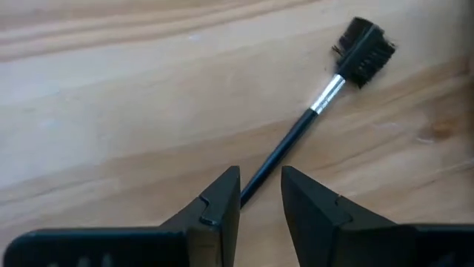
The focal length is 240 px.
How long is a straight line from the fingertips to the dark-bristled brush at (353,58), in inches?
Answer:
About 2.8 inches straight-line.
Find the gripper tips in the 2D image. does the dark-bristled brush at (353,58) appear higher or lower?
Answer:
The dark-bristled brush at (353,58) is higher in the 2D image.
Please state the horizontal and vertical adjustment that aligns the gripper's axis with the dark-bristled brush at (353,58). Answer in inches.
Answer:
The gripper should go 1.8 inches right and 1.9 inches up.
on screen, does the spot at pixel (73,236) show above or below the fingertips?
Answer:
In the photo, the spot at pixel (73,236) is below the fingertips.
